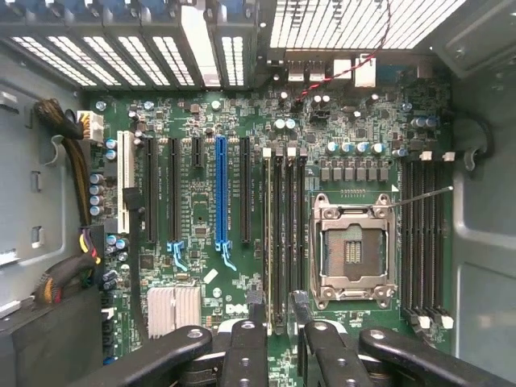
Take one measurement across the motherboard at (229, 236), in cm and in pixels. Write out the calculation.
Physical size ≈ 30.8 cm
Edges: (106, 246), (450, 220)
Size in the image = √((450 - 106)² + (246 - 220)²) = 345 px
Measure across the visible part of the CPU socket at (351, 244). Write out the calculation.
Physical size ≈ 8.4 cm
Edges: (351, 204), (353, 299)
Size in the image = √((353 - 351)² + (299 - 204)²) = 95 px
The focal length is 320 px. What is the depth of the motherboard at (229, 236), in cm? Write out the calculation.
Depth = focal length × physical size / size in the image = 320 × 30.8 / 345 = 28.6 cm
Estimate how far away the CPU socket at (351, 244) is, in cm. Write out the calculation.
Depth = focal length × physical size / size in the image = 320 × 8.4 / 95 = 28.3 cm
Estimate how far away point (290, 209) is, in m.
0.281
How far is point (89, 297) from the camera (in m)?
0.240
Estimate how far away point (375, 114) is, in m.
0.285
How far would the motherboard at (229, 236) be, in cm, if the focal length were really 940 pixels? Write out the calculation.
Depth = focal length × physical size / size in the image = 940 × 30.8 / 345 = 83.9 cm
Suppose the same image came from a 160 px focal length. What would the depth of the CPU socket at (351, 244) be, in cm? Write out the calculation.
Depth = focal length × physical size / size in the image = 160 × 8.4 / 95 = 14.1 cm
